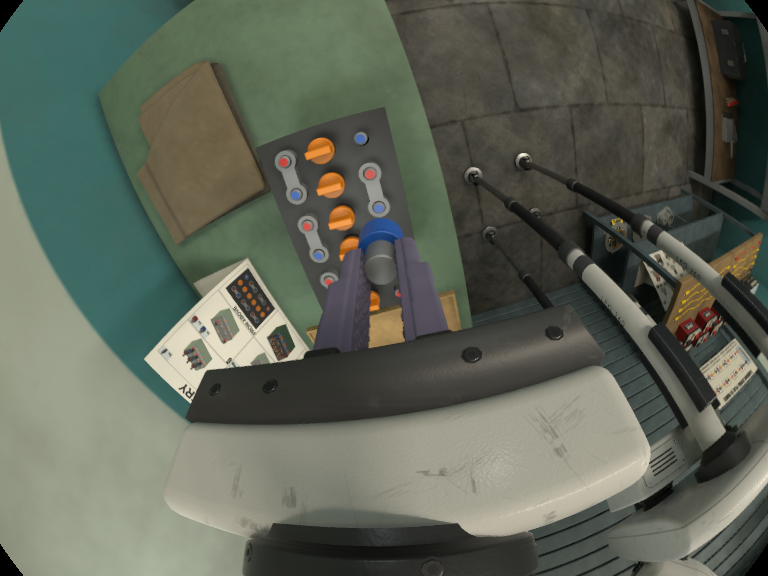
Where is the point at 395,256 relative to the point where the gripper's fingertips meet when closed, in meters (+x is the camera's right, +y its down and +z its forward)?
(0.007, 0.000, -0.015)

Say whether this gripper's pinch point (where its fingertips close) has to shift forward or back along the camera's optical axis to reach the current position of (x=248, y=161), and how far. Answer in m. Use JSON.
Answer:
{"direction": "forward", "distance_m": 0.252}

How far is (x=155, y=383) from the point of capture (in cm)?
40.9

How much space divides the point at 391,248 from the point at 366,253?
0.52 inches

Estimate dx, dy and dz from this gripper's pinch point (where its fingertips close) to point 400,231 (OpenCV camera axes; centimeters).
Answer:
(1.1, -1.7, 0.7)

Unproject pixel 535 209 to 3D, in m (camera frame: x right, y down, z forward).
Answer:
(0.811, -0.420, 1.297)

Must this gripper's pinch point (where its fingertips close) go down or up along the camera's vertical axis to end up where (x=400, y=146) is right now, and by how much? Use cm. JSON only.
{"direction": "up", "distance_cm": 22.5}

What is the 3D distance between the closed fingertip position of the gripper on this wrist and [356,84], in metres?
0.39

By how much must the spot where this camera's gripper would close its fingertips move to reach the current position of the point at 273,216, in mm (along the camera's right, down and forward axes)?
(-213, -123, 346)

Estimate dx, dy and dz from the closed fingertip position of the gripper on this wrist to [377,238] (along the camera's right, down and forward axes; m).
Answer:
(-0.003, -0.011, -0.005)

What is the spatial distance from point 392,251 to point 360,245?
2.0 cm

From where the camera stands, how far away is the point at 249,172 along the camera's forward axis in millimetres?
415

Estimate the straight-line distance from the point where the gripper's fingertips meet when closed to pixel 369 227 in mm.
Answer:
19

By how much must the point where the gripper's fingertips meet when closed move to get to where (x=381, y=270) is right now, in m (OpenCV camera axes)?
(0.000, 0.007, -0.015)

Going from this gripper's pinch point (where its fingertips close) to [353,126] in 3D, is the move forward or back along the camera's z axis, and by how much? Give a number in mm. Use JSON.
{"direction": "forward", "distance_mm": 115}

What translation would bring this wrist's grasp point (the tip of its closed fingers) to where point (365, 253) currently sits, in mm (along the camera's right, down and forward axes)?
(-9, -3, -5)

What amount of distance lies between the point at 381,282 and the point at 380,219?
0.135 feet

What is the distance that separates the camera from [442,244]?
541 millimetres

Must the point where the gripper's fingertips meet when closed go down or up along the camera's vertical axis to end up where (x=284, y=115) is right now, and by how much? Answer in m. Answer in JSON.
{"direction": "up", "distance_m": 0.278}

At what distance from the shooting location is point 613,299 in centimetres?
40.8
